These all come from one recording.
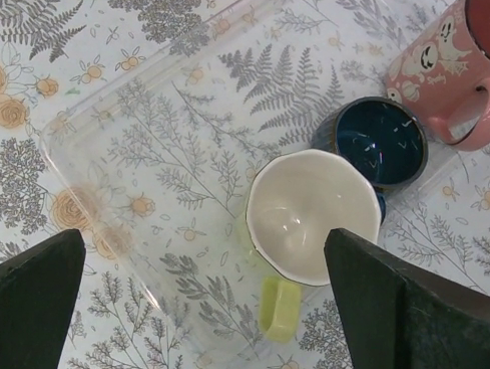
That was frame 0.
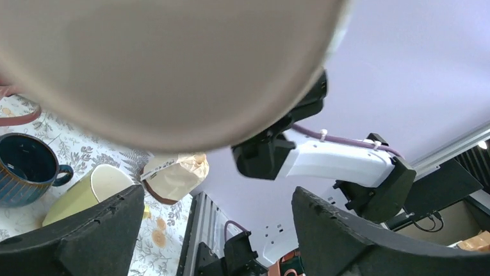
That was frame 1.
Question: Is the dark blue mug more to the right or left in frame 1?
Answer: left

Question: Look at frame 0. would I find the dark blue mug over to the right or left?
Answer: right

